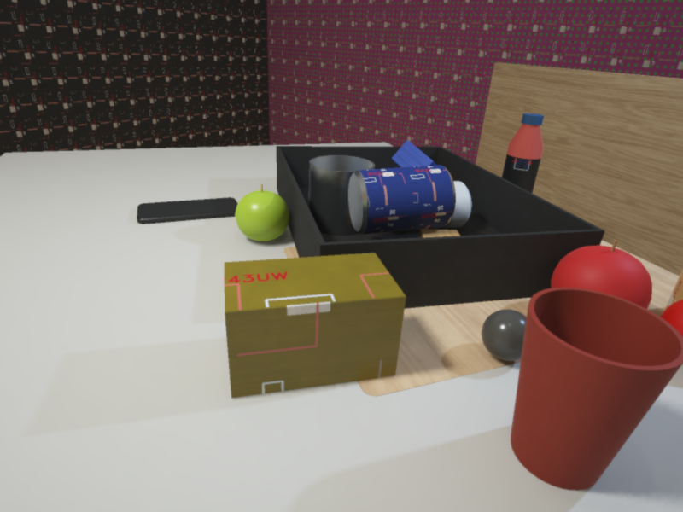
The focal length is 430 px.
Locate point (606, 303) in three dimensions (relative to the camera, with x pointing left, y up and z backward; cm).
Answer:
(-16.5, -3.0, -27.1)

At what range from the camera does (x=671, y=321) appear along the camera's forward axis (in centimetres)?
37.1

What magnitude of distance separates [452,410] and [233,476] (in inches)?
6.18

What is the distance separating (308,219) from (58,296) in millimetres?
255

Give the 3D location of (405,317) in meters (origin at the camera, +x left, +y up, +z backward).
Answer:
(-0.062, -0.060, -0.420)

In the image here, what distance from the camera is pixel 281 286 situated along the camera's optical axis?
31.4 centimetres

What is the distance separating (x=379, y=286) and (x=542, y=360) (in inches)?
4.82

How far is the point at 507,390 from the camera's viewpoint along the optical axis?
0.34 meters

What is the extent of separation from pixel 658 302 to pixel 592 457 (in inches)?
12.28

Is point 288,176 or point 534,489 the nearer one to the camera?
point 534,489

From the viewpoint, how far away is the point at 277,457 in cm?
27.3

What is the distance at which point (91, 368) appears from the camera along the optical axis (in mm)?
336

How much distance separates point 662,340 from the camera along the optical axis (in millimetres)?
244

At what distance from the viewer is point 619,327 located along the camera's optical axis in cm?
26.9

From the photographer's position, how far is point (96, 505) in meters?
0.24

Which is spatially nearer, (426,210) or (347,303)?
(347,303)

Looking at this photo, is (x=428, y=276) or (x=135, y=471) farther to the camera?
(x=428, y=276)
